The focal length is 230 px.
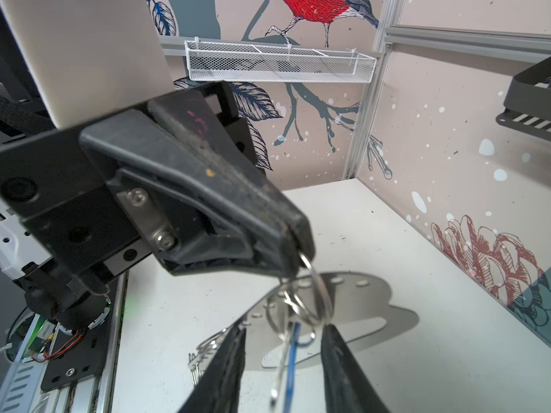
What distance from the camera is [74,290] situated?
325 millimetres

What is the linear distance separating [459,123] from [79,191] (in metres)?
0.692

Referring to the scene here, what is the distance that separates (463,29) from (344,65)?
0.255 meters

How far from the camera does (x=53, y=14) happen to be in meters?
0.077

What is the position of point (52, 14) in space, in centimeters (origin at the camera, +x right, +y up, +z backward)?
(-7.2, 5.9, -7.7)

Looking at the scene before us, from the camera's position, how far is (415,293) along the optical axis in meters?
0.481

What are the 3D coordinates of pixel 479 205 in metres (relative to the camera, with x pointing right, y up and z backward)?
(0.469, 0.001, -0.517)

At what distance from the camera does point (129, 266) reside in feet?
0.379

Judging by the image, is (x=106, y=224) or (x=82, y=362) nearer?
(x=106, y=224)

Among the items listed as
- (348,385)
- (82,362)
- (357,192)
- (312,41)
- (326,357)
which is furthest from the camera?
(357,192)

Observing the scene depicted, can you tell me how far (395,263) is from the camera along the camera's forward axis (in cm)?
54.3

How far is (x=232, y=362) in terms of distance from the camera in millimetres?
75

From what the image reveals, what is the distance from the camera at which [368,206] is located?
2.317 ft

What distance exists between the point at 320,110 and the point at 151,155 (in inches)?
28.47

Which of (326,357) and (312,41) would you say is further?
(312,41)

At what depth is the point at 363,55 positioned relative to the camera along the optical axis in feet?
1.964

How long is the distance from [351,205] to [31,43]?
27.72 inches
